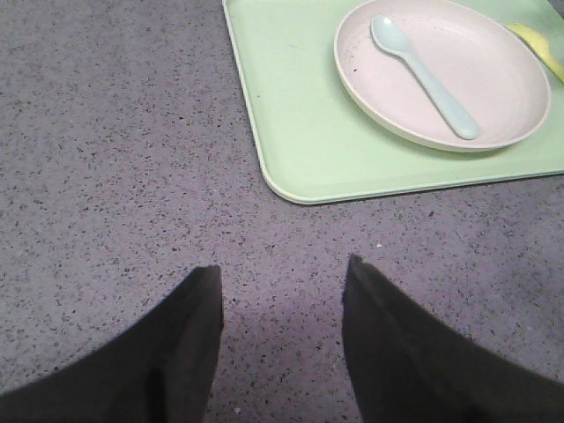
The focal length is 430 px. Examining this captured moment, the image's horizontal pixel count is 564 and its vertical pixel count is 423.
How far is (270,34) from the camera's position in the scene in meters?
0.425

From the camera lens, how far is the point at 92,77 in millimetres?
368

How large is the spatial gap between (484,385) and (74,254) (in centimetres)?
27.5

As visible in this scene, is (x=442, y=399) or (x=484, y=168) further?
(x=484, y=168)

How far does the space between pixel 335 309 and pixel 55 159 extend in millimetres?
228

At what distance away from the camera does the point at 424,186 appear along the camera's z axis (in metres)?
0.331

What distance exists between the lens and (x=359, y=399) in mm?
102

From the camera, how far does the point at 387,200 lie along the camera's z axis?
338mm

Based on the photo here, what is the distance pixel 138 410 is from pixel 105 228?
25.1 cm

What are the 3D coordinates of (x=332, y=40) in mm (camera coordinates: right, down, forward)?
(50, -150, 432)

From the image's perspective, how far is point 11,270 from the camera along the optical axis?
0.272m

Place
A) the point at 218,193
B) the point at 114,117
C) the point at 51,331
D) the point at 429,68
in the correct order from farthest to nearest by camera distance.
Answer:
the point at 429,68
the point at 114,117
the point at 218,193
the point at 51,331

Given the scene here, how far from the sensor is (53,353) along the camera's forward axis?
0.819 ft

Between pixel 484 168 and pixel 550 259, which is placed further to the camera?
pixel 484 168

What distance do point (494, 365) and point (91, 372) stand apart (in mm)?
64

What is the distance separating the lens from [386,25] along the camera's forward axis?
43.0 cm

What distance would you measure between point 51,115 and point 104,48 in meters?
0.087

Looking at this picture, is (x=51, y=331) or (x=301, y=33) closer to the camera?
(x=51, y=331)

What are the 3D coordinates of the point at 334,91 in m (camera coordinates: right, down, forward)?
(0.047, -0.092, 0.393)

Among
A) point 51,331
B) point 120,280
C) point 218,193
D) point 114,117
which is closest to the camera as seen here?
point 51,331

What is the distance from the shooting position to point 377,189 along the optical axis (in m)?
0.336

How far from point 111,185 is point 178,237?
2.56 inches

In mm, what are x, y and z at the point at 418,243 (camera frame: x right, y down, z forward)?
(100, 38, 320)
